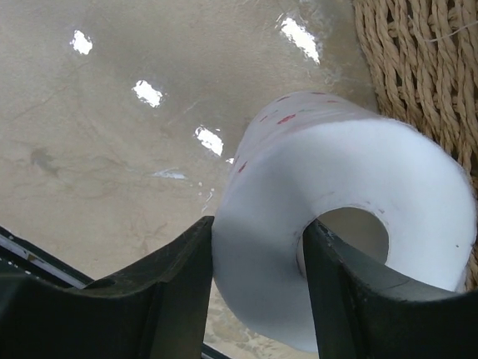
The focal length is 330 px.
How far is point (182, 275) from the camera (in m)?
0.091
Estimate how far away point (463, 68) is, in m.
0.121
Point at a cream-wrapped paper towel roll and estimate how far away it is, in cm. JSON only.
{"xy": [316, 155], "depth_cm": 11.9}
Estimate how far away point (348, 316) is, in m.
0.072
